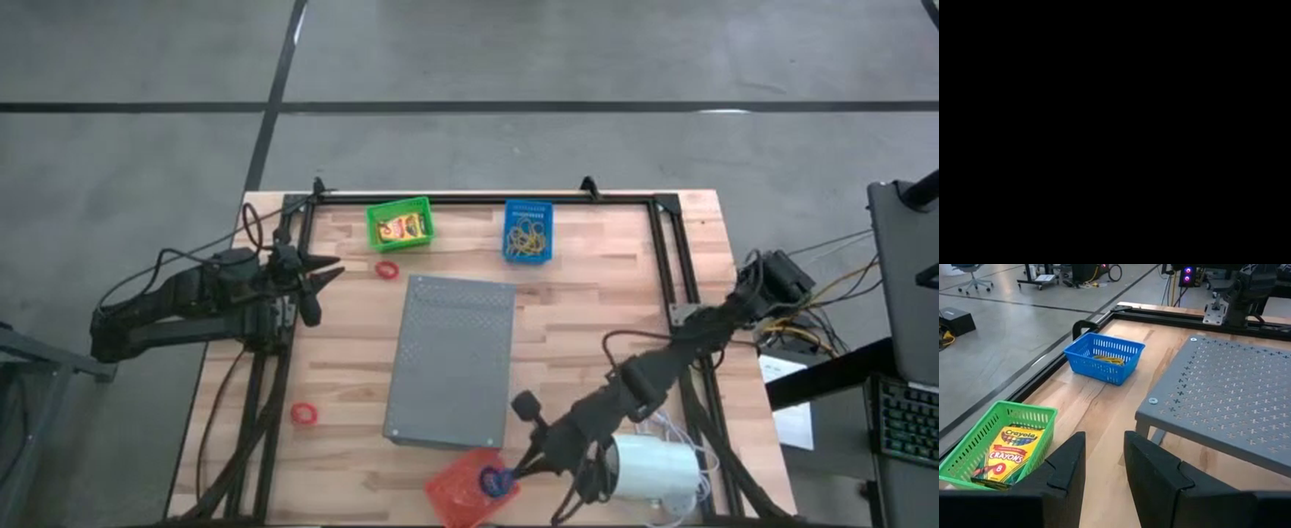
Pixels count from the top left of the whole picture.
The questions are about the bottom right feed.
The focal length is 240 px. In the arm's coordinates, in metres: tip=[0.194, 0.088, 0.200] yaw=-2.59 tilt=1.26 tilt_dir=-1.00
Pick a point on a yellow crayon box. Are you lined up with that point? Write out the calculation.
Yellow crayon box: pixel (1010, 451)
Going straight down, the gripper lands at: (1108, 521)
Gap right in the image: about -0.129 m
Gap up in the image: about 0.147 m
Image right, in the arm's axes = (cos(yaw), sin(yaw)) = (cos(-2.59), sin(-2.59)) = (-0.852, -0.524)
Image up, in the arm's axes = (-sin(yaw), cos(yaw)) = (0.524, -0.852)
Move = gap right * image right + gap up * image up = -0.129 * (-0.852, -0.524) + 0.147 * (0.524, -0.852) = (0.187, -0.058) m
Goal = tip + move = (0.194, 0.088) + (0.187, -0.058) = (0.381, 0.030) m
Length of the move = sqrt(0.187^2 + (-0.058)^2) = 0.196 m
Lined up (within 0.02 m)? 0.196 >= 0.02, so no
